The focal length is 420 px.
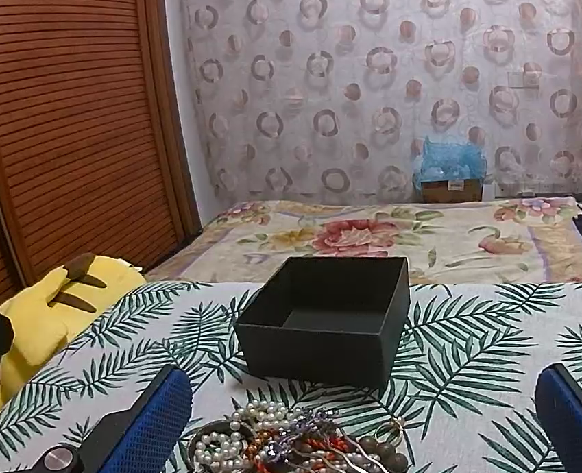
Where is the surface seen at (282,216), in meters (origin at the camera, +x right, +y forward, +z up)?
(-0.031, 1.575, 0.072)

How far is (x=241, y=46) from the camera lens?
86.51 inches

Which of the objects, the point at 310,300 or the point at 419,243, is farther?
the point at 419,243

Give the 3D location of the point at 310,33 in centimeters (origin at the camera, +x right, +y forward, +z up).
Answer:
(6.8, 206.6, 107.8)

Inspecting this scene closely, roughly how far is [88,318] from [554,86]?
7.128 ft

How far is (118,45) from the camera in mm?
1220

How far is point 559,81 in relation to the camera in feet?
5.620

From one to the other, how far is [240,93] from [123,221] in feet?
4.239

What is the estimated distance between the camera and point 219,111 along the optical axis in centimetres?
238.1

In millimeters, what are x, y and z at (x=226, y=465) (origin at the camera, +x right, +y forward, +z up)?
(-51, 266, -159)

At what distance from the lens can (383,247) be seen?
1.248 meters

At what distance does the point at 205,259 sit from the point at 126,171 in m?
0.400

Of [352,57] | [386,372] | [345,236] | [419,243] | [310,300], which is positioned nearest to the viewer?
[386,372]

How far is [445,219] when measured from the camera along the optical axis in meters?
1.353

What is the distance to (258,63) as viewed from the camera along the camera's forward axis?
2208 mm

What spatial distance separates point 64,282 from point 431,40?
6.387ft

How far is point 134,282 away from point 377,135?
1653 millimetres

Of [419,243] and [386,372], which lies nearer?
[386,372]

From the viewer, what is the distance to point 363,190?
7.528 ft

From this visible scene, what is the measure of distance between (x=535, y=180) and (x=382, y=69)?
1000 mm

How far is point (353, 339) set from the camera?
0.308m

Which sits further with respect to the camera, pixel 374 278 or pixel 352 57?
pixel 352 57

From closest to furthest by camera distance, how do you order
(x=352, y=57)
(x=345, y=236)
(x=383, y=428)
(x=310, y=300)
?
1. (x=383, y=428)
2. (x=310, y=300)
3. (x=345, y=236)
4. (x=352, y=57)
